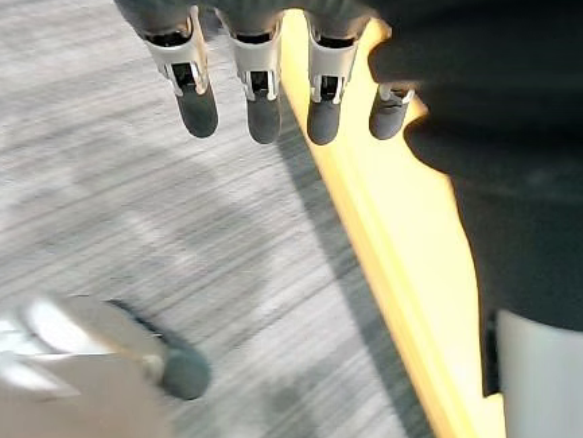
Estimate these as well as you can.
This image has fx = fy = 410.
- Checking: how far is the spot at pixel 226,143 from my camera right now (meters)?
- 0.619 meters
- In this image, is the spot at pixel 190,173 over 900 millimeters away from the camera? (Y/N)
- N
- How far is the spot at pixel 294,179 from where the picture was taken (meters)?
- 0.653 meters
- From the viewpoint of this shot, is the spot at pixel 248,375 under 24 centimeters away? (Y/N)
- N
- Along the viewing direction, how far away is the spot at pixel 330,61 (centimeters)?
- 13.1 centimeters
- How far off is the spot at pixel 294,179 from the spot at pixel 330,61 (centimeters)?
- 52.2 centimeters
